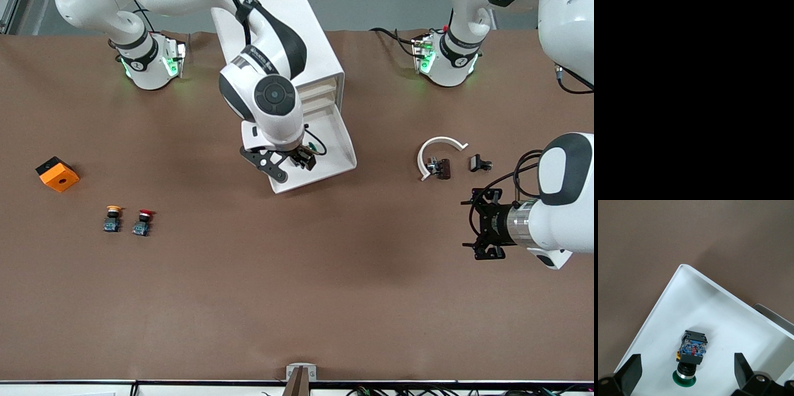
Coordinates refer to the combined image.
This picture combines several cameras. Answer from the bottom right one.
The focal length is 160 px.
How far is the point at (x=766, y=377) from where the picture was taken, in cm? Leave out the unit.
10.3
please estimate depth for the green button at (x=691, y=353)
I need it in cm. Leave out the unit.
23.1
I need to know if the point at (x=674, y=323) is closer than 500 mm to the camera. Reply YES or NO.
YES.
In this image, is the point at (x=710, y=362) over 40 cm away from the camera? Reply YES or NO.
NO.
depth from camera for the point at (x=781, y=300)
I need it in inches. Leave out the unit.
13.6
